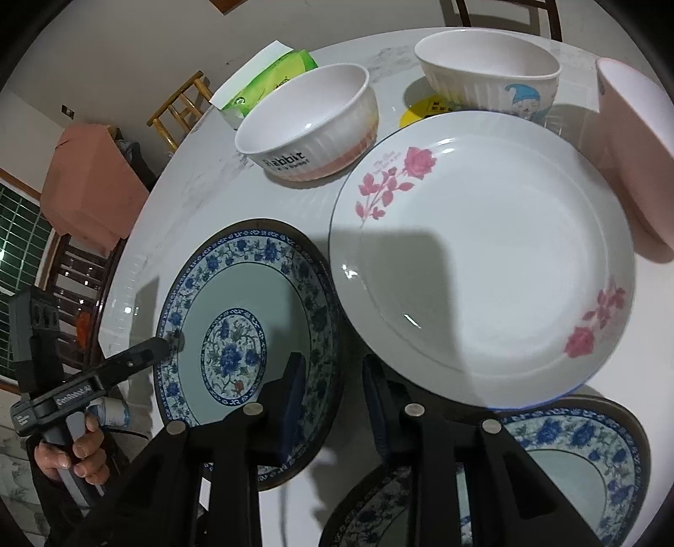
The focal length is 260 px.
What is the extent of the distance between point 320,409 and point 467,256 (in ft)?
0.372

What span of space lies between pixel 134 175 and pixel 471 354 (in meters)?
2.274

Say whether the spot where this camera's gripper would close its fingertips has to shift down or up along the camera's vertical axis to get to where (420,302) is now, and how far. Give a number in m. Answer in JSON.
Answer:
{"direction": "up", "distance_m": 0.030}

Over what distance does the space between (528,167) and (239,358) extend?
0.232 meters

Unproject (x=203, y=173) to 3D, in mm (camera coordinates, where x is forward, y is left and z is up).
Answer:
(322, 192, 174)

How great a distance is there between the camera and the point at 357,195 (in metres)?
0.146

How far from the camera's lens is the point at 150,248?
13.13 inches

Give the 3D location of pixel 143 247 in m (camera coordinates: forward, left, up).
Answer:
(0.357, 0.330, 0.076)

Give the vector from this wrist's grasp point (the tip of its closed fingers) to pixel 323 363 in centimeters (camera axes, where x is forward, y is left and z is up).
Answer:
(0.3, 0.6, -0.2)

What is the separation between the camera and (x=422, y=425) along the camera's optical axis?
0.066 meters

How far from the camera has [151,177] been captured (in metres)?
1.928

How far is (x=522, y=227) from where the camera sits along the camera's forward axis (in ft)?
0.385

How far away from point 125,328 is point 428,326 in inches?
16.44

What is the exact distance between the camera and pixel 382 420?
0.074 meters

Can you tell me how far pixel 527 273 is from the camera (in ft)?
0.361

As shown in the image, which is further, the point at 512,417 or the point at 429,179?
the point at 429,179

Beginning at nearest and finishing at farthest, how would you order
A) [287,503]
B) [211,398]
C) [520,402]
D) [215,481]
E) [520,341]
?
[215,481], [520,402], [520,341], [287,503], [211,398]

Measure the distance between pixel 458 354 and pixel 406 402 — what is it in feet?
0.167

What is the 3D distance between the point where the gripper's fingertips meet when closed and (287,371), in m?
0.033

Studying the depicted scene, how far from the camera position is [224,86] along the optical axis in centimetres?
23.7

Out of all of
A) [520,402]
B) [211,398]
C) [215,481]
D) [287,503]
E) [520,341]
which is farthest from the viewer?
[211,398]

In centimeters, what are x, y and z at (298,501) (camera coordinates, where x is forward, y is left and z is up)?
(12.3, 2.2, -13.4)

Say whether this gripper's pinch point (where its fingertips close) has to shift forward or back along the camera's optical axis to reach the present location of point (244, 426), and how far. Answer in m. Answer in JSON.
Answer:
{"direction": "back", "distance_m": 0.061}

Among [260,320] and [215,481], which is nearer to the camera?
[215,481]

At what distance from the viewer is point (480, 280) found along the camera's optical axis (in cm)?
12.2

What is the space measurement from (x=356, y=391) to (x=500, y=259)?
0.354ft

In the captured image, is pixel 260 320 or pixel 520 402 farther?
pixel 260 320
